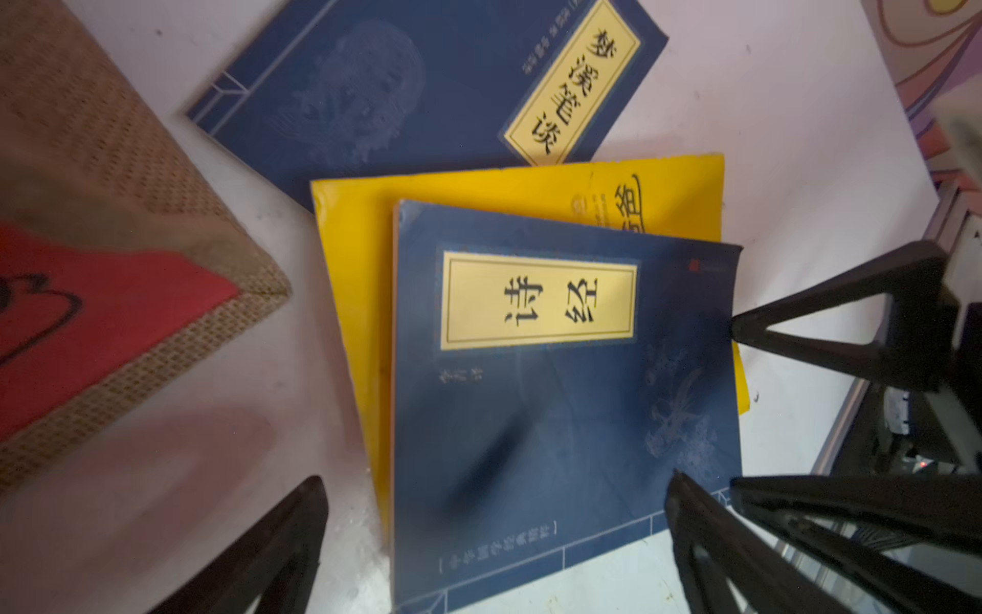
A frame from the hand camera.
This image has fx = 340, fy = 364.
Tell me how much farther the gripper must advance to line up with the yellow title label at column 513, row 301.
2.0in

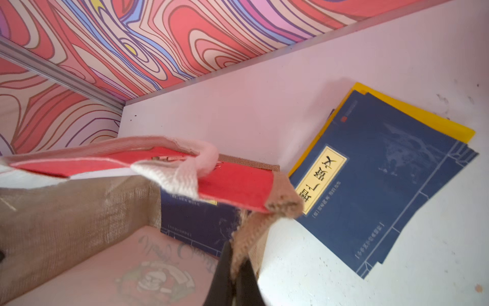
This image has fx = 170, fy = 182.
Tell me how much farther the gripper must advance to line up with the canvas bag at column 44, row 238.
3.4in

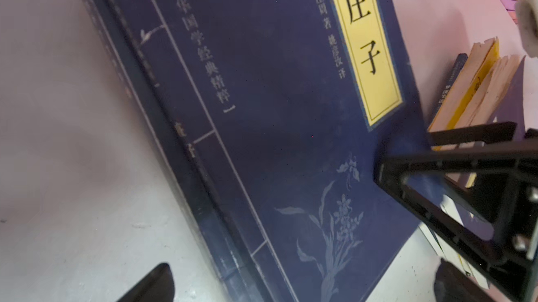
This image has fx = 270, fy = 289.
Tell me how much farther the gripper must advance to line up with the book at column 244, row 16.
2.0in

